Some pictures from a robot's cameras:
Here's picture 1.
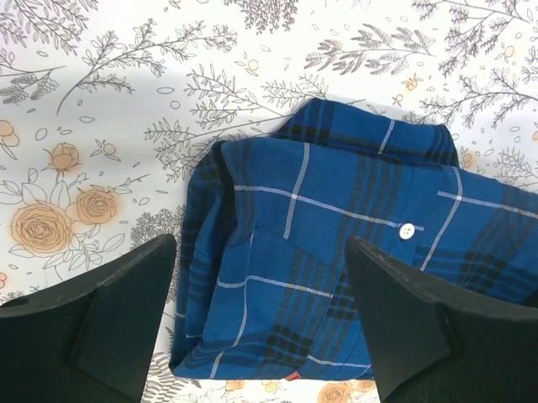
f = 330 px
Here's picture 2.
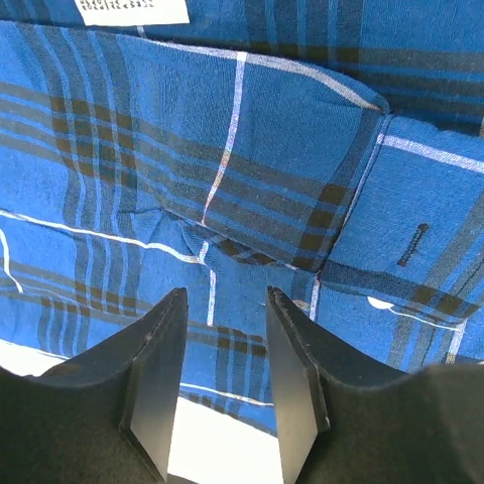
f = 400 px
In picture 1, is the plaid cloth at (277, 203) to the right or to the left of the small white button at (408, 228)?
Left.
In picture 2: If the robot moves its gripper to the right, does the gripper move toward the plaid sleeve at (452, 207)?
Yes.
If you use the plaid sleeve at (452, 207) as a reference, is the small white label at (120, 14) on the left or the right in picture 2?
Left.
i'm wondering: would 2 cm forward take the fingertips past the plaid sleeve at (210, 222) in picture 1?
No.
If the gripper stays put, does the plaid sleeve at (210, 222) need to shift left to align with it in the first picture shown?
No.
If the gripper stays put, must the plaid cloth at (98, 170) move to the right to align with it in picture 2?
Yes.
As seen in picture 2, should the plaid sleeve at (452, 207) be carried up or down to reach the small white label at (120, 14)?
Up.
